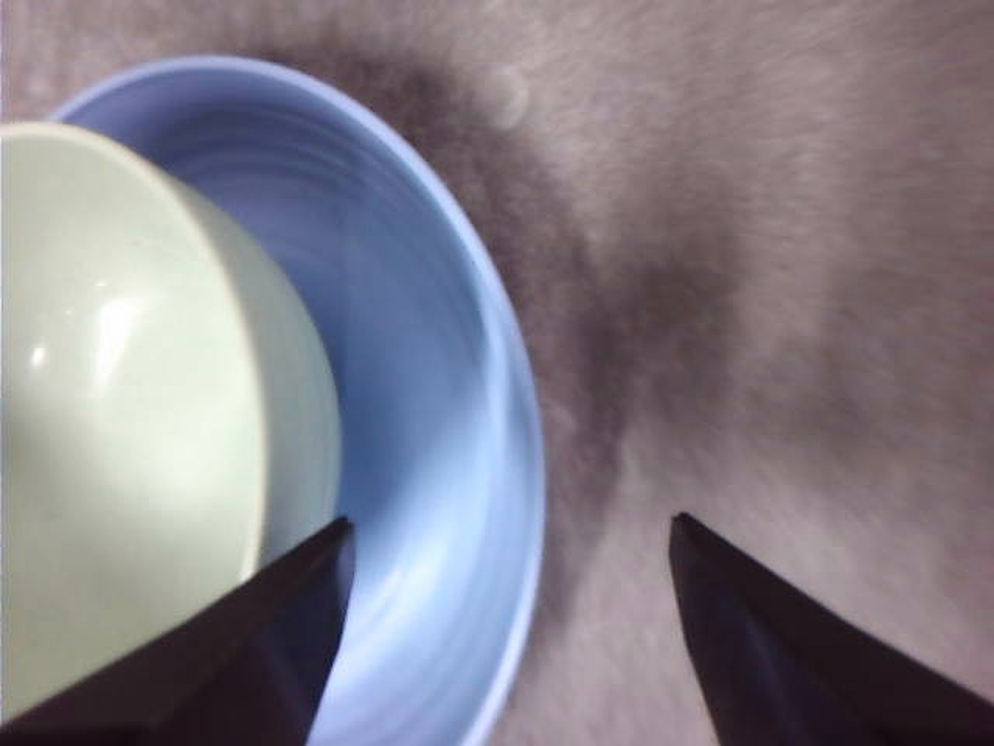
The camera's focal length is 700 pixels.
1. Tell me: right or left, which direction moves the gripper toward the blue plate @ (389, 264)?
left
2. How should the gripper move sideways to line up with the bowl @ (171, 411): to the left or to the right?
left
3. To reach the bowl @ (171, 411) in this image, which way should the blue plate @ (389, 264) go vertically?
down
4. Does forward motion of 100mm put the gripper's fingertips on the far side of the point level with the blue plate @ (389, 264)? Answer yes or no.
yes
